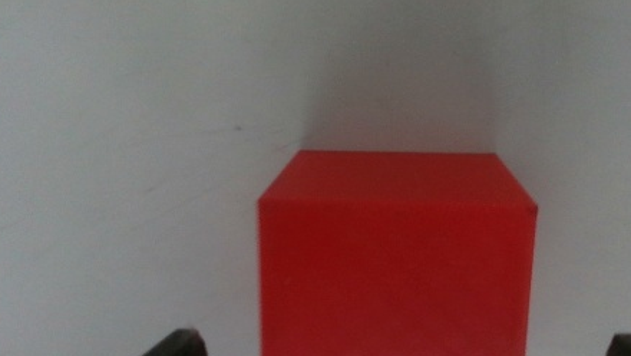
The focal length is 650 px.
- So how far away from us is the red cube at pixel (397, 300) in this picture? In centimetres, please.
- 10.7 cm.
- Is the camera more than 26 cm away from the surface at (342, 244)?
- No.
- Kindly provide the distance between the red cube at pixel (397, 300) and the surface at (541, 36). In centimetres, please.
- 7.5 cm.
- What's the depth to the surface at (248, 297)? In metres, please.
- 0.165 m.
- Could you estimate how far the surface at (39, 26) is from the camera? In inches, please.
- 6.2 in.
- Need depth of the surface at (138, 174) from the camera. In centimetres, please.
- 16.2 cm.
